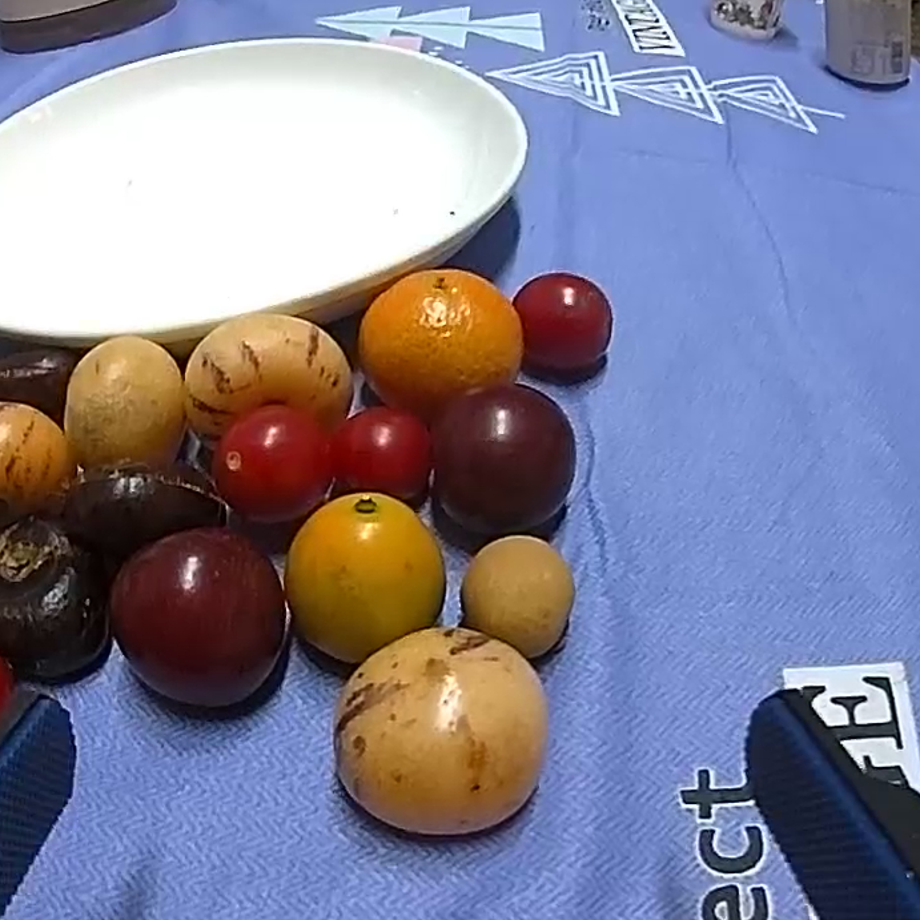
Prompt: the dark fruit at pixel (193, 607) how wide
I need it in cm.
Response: roughly 3.9 centimeters

